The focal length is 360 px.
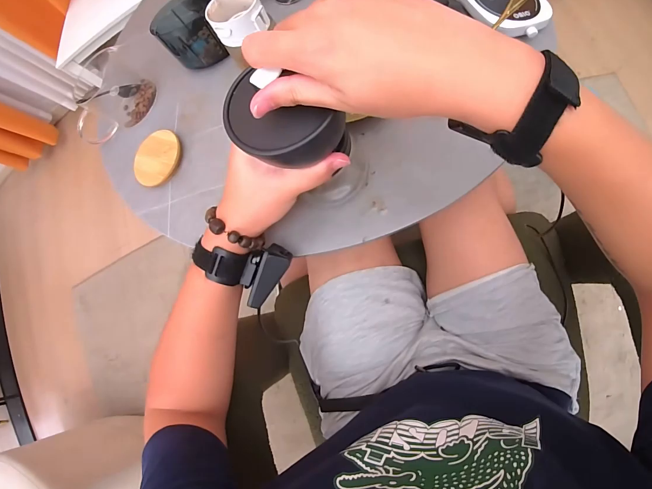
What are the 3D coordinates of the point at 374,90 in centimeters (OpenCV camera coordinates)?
(2.6, -8.8, 19.2)

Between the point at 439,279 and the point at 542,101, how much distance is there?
411 mm

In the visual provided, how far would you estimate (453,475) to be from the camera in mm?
237

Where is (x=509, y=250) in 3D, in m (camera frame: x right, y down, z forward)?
(0.260, 0.004, 0.467)

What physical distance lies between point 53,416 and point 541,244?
228.0 centimetres

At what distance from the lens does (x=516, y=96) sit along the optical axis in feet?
0.536

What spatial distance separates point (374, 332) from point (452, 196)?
23.0 centimetres

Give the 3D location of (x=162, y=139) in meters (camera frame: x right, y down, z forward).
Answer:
(-0.236, -0.154, 0.467)

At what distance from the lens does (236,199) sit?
332 mm

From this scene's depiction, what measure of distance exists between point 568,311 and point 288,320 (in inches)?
21.17

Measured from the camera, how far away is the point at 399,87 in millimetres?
186

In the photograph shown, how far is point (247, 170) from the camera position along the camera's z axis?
320mm

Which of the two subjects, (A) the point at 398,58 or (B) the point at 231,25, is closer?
(A) the point at 398,58

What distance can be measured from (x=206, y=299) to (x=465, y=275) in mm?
356

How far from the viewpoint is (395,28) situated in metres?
0.172

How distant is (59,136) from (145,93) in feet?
5.310

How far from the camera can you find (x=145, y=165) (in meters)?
0.475

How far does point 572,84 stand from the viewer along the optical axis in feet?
0.501

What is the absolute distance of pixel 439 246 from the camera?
1.750ft
